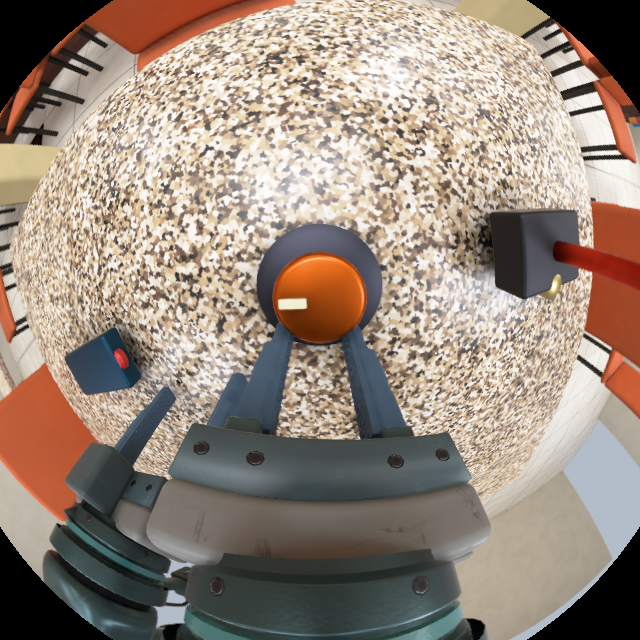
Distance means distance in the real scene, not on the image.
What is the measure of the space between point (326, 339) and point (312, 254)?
5.2cm

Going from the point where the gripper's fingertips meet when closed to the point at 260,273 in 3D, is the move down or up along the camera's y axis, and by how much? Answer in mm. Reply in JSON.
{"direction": "up", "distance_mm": 41}

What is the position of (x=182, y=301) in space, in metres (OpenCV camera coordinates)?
(-0.114, -0.015, 0.167)

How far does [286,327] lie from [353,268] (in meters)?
0.053

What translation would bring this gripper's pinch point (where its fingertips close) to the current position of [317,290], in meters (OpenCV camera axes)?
(0.000, -0.025, -0.040)

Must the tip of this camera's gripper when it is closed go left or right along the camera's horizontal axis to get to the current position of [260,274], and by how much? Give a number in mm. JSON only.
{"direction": "left", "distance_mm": 40}

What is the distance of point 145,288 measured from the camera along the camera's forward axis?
0.161 m

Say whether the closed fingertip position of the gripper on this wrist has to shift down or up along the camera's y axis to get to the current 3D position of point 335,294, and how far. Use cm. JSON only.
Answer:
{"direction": "up", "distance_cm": 2.3}

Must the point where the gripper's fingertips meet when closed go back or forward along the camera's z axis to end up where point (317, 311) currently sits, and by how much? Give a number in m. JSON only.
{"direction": "back", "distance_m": 0.035}

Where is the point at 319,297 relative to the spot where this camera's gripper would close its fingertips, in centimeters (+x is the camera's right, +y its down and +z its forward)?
(0.1, -2.1, -3.8)

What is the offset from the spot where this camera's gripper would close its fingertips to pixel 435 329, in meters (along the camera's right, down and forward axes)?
(0.099, 0.000, 0.010)

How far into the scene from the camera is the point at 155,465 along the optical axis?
0.903ft

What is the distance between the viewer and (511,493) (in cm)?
229.8

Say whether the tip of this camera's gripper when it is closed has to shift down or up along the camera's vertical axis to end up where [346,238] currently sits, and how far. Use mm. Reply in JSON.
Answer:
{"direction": "up", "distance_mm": 62}

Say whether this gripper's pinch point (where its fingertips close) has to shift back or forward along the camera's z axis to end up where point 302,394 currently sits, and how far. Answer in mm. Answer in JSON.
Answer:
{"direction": "forward", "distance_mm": 33}

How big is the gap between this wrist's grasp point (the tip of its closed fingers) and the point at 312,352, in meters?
0.025

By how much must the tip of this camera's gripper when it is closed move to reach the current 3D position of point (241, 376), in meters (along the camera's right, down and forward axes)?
(-0.063, 0.038, 0.008)

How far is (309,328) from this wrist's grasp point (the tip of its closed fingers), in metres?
0.032

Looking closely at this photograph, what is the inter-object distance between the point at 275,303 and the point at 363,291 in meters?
0.051

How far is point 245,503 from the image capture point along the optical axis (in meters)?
0.037
